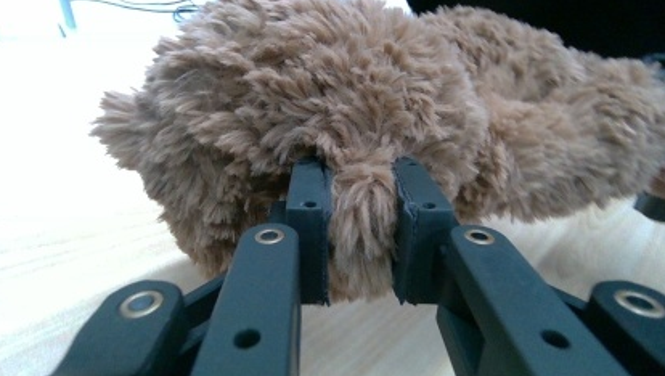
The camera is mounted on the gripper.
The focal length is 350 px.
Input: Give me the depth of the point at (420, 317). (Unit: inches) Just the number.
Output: 9.3
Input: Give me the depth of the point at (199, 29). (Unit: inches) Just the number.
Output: 4.6
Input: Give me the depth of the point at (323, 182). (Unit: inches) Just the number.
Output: 3.7
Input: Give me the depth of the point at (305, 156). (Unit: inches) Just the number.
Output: 4.4
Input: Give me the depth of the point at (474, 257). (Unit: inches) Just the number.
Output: 2.7
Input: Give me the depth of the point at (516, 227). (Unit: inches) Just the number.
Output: 12.9
